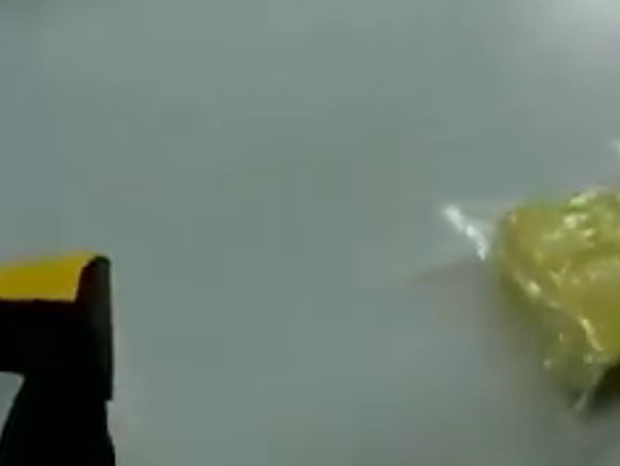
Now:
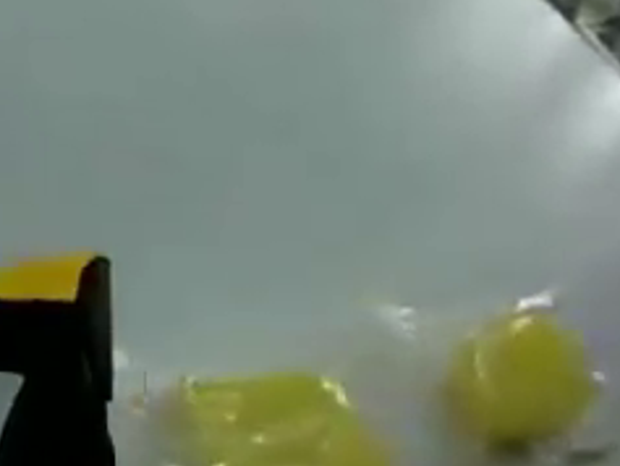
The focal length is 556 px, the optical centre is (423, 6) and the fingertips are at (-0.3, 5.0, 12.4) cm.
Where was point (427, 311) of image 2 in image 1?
out of view
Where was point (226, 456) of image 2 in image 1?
[564, 260]
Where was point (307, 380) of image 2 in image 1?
[607, 195]
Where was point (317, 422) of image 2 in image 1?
out of view
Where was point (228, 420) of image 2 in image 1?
[558, 232]
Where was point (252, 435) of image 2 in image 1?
[580, 241]
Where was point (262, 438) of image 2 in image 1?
[588, 241]
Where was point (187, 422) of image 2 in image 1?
[520, 243]
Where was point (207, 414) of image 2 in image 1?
[538, 232]
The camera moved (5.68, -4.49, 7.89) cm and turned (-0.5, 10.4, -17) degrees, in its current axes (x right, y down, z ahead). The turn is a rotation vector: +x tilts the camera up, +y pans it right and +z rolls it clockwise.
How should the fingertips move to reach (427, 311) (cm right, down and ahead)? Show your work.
Match in image 1: out of view, so can't triangulate
Depth by eye ≈ 29.4 cm
Right of the camera ≈ 0.2 cm
Down from the camera ≈ 18.0 cm
From the fingertips = (right, down, depth) − fingertips = (0.2, 18.0, 29.4) − (-0.3, 5.0, 12.4) = (0.5, 13.0, 17.0) cm
Between the fingers? no
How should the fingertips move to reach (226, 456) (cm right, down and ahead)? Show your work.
Match in image 1: (564, 260)
Lens distortion: too large to triangulate
Depth by eye ≈ 13.7 cm
Right of the camera ≈ -6.9 cm
Down from the camera ≈ 15.8 cm
From the fingertips = (right, down, depth) − fingertips = (-6.9, 15.8, 13.7) − (-0.3, 5.0, 12.4) = (-6.6, 10.8, 1.3) cm
Between the fingers? no
